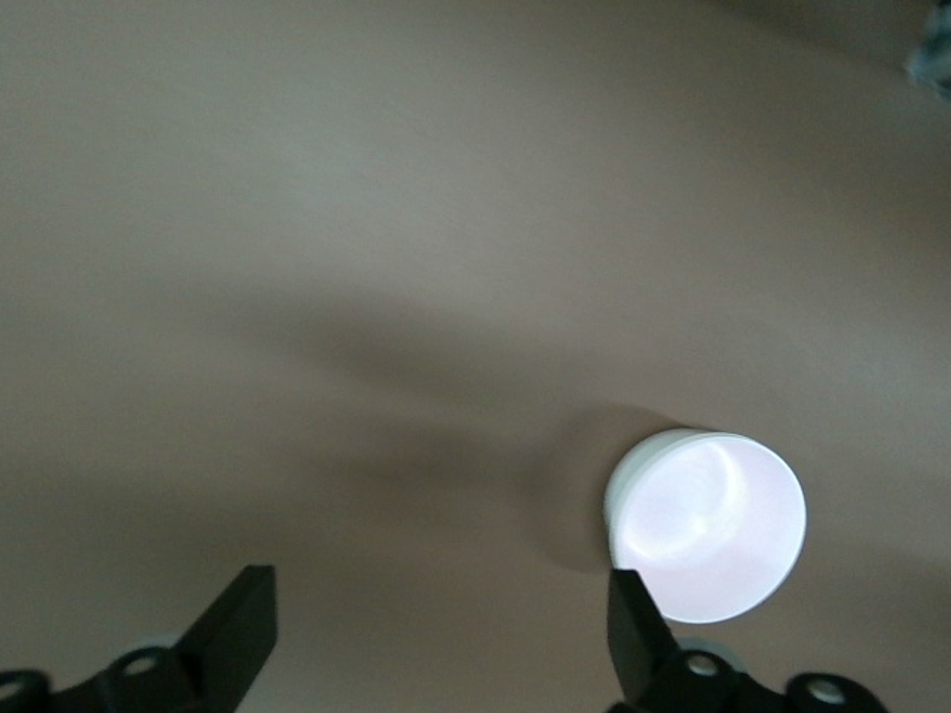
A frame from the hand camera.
The gripper needs to line up with the pink bowl @ column 709, row 523; what side-to-side move does that take in cm? No need to be exact. Return JSON. Count right as positive.
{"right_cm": 16}
